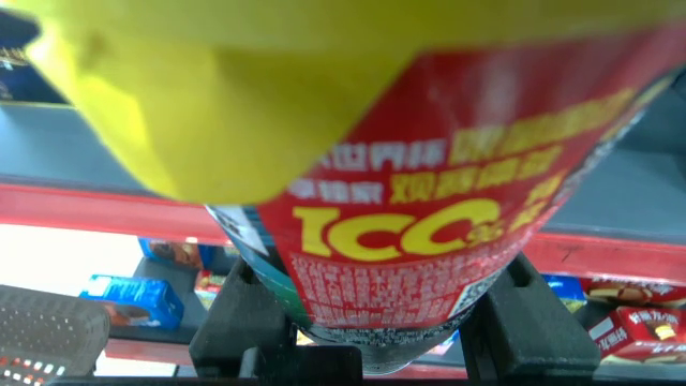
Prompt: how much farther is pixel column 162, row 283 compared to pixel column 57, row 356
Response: 277 millimetres behind.

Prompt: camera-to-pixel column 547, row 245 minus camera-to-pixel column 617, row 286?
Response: Close to -352 millimetres.

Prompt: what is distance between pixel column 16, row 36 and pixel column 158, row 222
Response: roughly 216 millimetres

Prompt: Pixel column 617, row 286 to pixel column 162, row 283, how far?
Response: Close to 823 millimetres.

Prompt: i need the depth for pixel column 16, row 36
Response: 320 millimetres, roughly.

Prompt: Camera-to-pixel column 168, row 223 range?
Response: Around 313 millimetres.

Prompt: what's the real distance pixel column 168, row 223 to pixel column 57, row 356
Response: Close to 140 millimetres.

